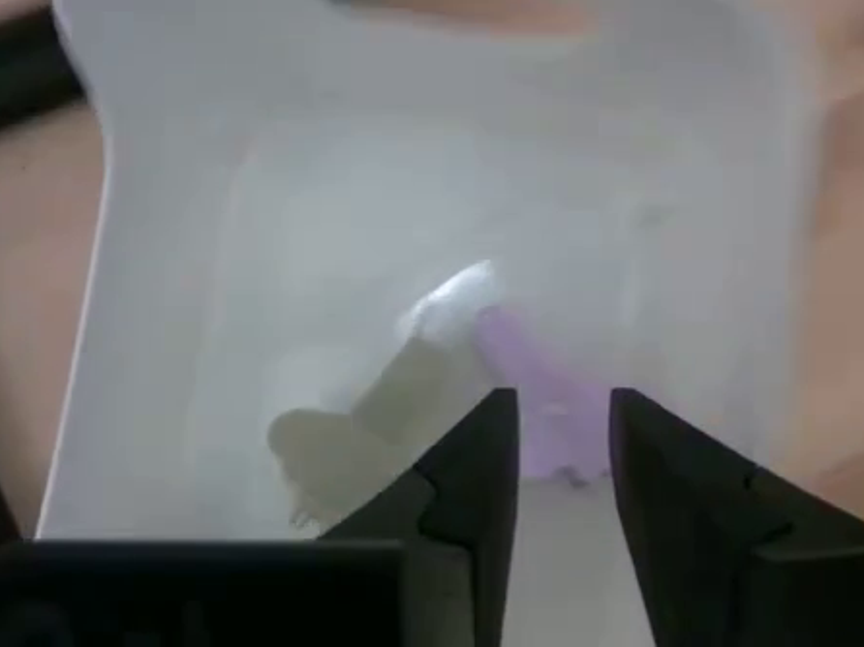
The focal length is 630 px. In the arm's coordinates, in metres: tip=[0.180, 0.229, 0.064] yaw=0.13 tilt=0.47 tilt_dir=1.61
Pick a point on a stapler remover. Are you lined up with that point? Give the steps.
Stapler remover: pixel (516, 345)
Going straight down, the gripper lands at: (533, 400)
Gap right in the picture ≈ -0.005 m
Gap up in the picture ≈ 0.017 m
Picture right, in the arm's axes = (cos(yaw), sin(yaw)) = (cos(0.13), sin(0.13)) = (0.992, 0.130)
Picture up, in the arm's axes = (-sin(yaw), cos(yaw)) = (-0.130, 0.992)
Move = gap right × picture right + gap up × picture up = -0.005 × (0.992, 0.130) + 0.017 × (-0.130, 0.992) = (-0.007, 0.016) m
Goal = tip + move = (0.180, 0.229) + (-0.007, 0.016) = (0.173, 0.245) m
Length of the move = √((-0.007)² + 0.016²) = 0.017 m
Lined up (within 0.02 m)? 0.017 < 0.02, so yes
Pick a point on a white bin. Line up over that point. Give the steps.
White bin: pixel (179, 339)
Going straight down, the gripper lands at: (533, 400)
Gap right in the picture ≈ -0.100 m
Gap up in the picture ≈ 0.017 m
Picture right, in the arm's axes = (cos(yaw), sin(yaw)) = (cos(0.13), sin(0.13)) = (0.992, 0.130)
Picture up, in the arm's axes = (-sin(yaw), cos(yaw)) = (-0.130, 0.992)
Move = gap right × picture right + gap up × picture up = -0.100 × (0.992, 0.130) + 0.017 × (-0.130, 0.992) = (-0.101, 0.004) m
Goal = tip + move = (0.180, 0.229) + (-0.101, 0.004) = (0.079, 0.233) m
Length of the move = √((-0.101)² + 0.004²) = 0.101 m
Lined up to begin with (within 0.02 m)? 0.101 ≥ 0.02, so no
